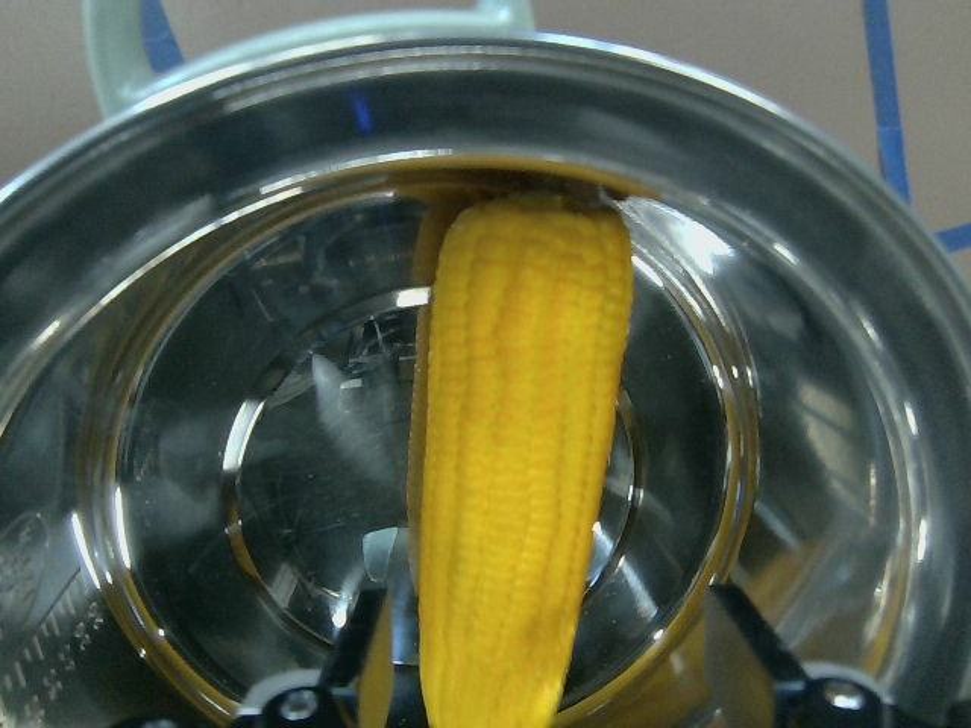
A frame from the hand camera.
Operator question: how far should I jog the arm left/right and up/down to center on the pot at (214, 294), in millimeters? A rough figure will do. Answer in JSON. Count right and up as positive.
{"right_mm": -91, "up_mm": 73}
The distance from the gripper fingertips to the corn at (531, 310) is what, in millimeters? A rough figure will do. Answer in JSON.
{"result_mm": 71}
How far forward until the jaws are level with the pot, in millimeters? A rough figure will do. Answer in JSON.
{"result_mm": 48}
